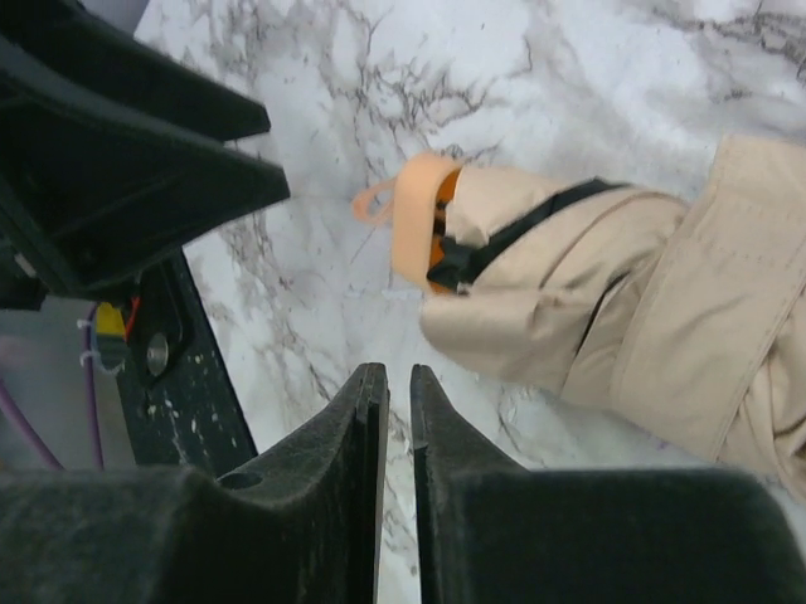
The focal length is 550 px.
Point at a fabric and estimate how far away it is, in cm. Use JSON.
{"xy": [761, 345], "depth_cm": 11.8}
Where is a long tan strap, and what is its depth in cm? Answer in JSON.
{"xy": [746, 246], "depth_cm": 12.6}
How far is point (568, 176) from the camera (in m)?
0.21
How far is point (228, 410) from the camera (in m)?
0.34
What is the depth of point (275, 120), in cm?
34.8
